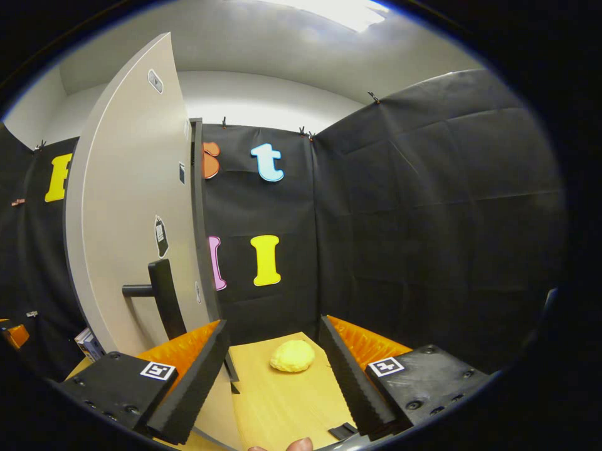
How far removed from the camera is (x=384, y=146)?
2.036 feet

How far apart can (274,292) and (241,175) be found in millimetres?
637

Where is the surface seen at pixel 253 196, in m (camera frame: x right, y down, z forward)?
(-0.205, -0.146, 0.818)

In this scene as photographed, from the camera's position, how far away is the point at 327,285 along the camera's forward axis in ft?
2.914

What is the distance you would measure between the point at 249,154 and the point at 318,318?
40.40 inches

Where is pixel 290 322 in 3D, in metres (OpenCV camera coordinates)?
(-0.038, 0.569, 0.871)

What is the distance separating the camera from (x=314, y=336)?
93.0cm

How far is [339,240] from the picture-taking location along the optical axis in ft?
2.756

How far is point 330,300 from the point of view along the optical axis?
2.848 feet

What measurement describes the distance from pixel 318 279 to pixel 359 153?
70.4 centimetres

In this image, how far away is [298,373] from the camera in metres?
0.425

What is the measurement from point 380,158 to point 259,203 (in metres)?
0.570

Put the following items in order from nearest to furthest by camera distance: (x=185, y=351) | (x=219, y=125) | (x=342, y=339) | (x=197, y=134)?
1. (x=185, y=351)
2. (x=342, y=339)
3. (x=197, y=134)
4. (x=219, y=125)

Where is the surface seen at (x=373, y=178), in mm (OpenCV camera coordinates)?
(295, -213, 691)

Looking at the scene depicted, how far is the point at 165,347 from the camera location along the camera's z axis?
0.219ft

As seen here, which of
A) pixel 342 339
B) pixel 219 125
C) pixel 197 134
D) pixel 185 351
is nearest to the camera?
pixel 185 351

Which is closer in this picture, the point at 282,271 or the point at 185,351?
the point at 185,351

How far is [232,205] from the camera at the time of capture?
0.778m

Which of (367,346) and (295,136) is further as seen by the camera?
(295,136)

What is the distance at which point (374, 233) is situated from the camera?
0.704 metres

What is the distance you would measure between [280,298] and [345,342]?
835 mm

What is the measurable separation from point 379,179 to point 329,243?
410 mm
